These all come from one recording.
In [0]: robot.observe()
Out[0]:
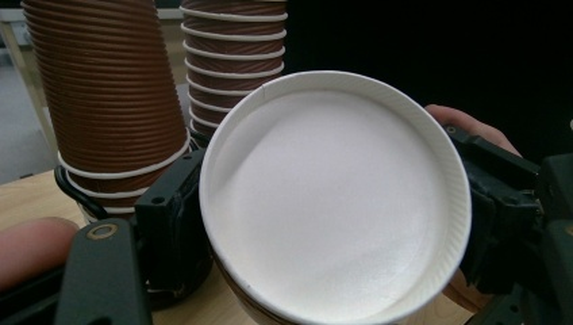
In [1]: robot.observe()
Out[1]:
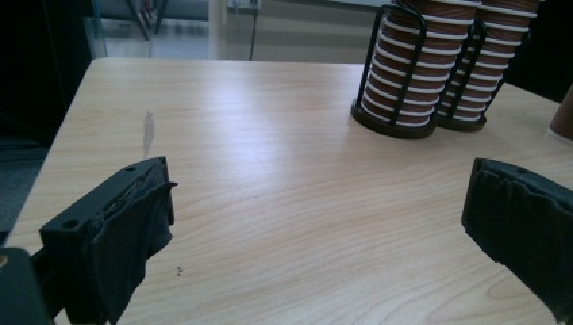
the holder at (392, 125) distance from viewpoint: 33.9 cm.
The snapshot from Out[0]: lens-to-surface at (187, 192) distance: 8.4 cm.
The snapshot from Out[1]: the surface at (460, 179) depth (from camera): 28.4 cm.
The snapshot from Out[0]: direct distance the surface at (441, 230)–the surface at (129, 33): 17.6 cm.
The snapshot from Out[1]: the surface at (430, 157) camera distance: 31.3 cm.
